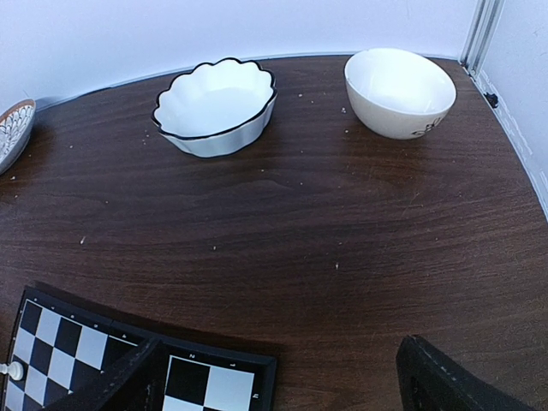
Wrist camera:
Distance of the point at (481, 306) from the lens, in inches? 8
what is distance between the point at (237, 245) and the point at (113, 123)
(in inches) 11
What's the distance from my viewpoint to the point at (312, 318), in inches? 8
Does the camera see the point at (211, 314) at a greater distance than the point at (29, 231)? No
